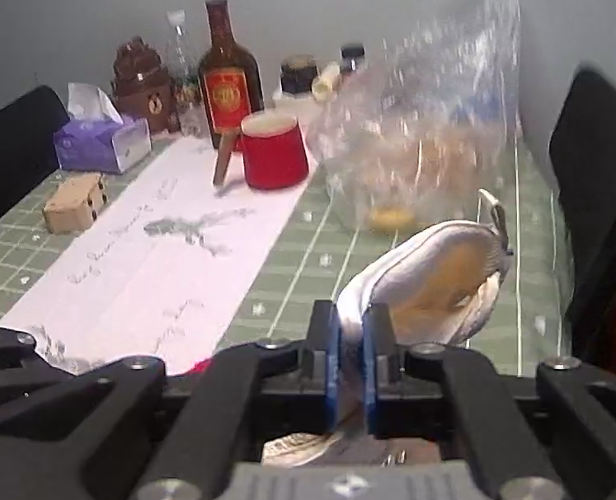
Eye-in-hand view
Find a white cloth pouch and give the pixel.
Answer:
<427, 267>
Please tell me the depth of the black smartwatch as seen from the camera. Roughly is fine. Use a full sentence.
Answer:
I don't see a black smartwatch.
Find the purple tissue box and give the pixel.
Answer:
<103, 145>
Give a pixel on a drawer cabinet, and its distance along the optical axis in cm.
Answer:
I don't see a drawer cabinet.
Give the pixel coordinates of the red cup.
Answer:
<273, 152>
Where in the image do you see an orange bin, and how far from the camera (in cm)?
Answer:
I can't answer that: there isn't an orange bin in the photo.
Need the farther of the spot at pixel <378, 198> and the brown bottle located at <228, 78> from the camera. Use a full sentence.
Answer:
Measured from the camera, the farther of the spot at pixel <378, 198> and the brown bottle located at <228, 78> is the brown bottle located at <228, 78>.
